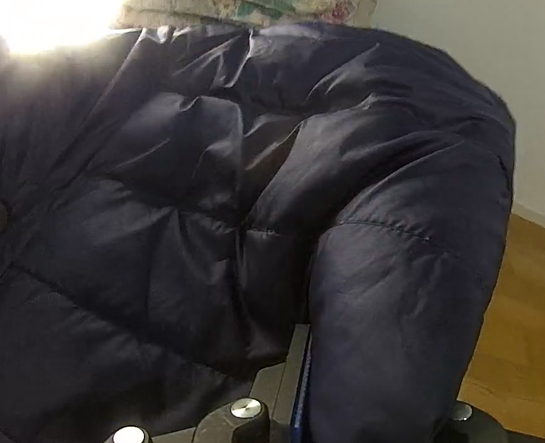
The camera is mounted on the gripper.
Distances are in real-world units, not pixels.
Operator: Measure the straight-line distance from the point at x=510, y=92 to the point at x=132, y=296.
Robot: 128.0 centimetres.
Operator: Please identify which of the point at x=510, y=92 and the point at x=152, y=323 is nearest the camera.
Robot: The point at x=152, y=323.
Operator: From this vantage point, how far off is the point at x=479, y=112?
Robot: 12.9 centimetres.
